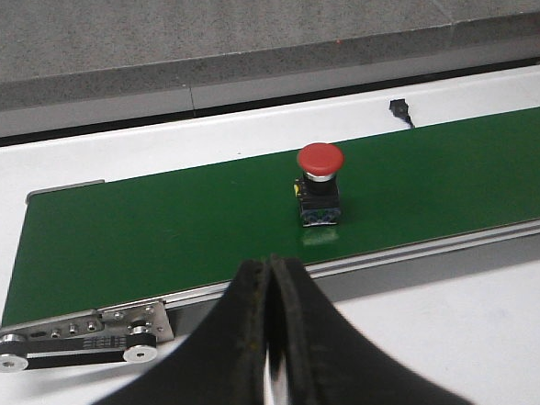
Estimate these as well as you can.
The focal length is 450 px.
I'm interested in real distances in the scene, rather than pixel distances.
Between the spot at pixel x=180, y=13 and the spot at pixel x=431, y=160, how far is it?
~43.1 cm
Which one is less deep in the scene, the spot at pixel x=225, y=74 or the spot at pixel x=197, y=255?
the spot at pixel x=197, y=255
Estimate the distance from the camera to the spot at pixel x=180, y=13.
~66.3 cm
